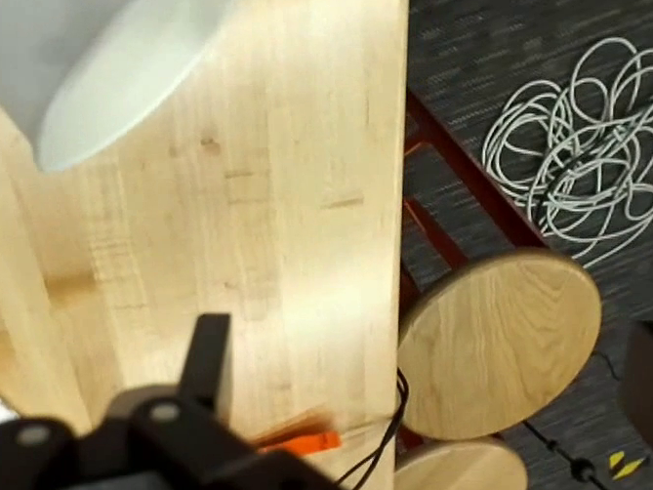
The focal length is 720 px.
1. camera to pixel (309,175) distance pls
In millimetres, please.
About 397 millimetres from the camera.
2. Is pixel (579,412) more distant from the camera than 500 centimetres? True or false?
false
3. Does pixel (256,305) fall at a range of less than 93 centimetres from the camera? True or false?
true
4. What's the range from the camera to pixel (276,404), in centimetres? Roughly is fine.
Looks like 48 centimetres.
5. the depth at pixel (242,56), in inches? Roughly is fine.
It's roughly 14 inches from the lens.
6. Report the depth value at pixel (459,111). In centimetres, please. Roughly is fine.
164 centimetres, roughly.
